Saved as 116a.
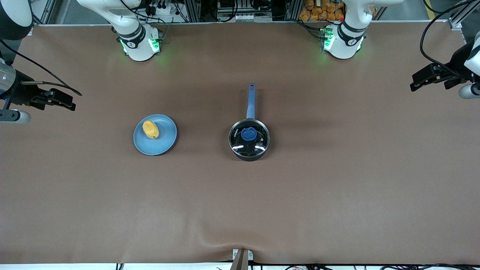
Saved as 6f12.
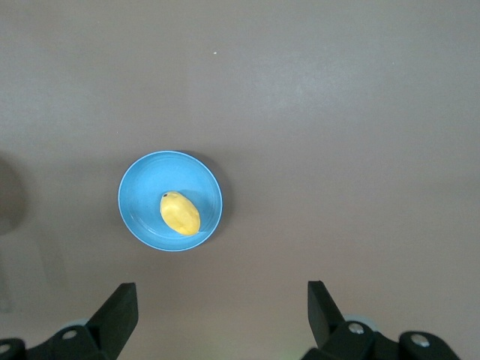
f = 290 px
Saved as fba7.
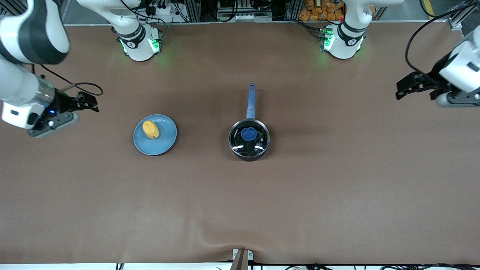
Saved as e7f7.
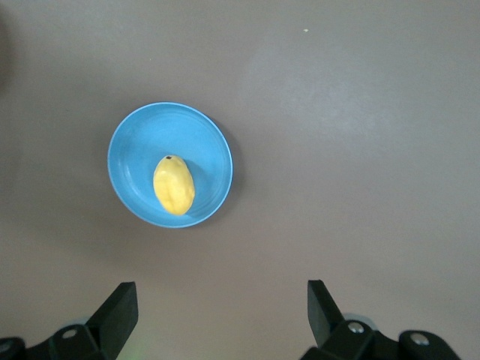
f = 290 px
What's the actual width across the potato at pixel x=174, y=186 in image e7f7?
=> about 56 mm
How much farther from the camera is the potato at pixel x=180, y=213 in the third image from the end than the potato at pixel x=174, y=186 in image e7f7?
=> 101 mm
